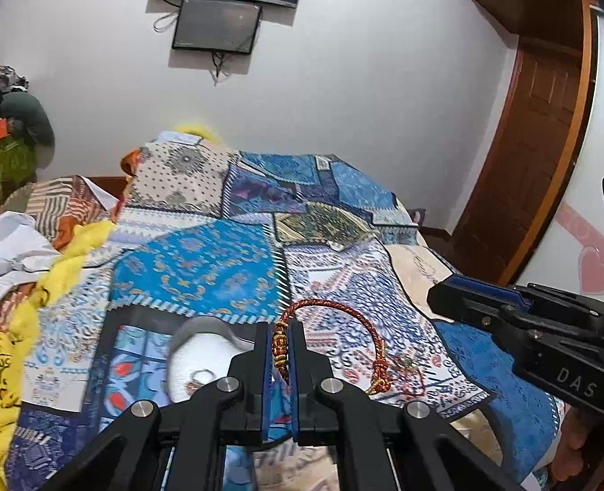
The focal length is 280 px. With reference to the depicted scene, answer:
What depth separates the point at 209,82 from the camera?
1.194 meters

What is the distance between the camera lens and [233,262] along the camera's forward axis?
0.358 meters

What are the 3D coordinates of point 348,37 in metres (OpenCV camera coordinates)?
(0.282, -1.159, 1.212)

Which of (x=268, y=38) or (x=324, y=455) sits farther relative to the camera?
(x=268, y=38)

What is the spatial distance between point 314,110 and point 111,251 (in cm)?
135.5

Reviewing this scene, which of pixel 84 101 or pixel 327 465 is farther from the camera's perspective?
pixel 84 101

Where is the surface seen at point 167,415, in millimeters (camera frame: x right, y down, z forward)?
(-38, 48, 61)

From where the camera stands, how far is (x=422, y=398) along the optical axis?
0.207 meters

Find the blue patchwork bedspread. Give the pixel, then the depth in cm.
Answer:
(199,268), 34.0 cm

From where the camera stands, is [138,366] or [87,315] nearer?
[138,366]

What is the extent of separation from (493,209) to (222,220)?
2031 millimetres

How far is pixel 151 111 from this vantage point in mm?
1183

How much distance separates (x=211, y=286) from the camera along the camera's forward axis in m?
0.324

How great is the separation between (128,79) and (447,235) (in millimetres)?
2605

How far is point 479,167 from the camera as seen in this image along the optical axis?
1879 mm

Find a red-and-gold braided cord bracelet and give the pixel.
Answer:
(353,327)

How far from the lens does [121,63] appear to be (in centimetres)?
96.8

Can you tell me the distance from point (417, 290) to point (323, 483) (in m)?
0.323

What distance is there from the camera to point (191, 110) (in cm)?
125.6
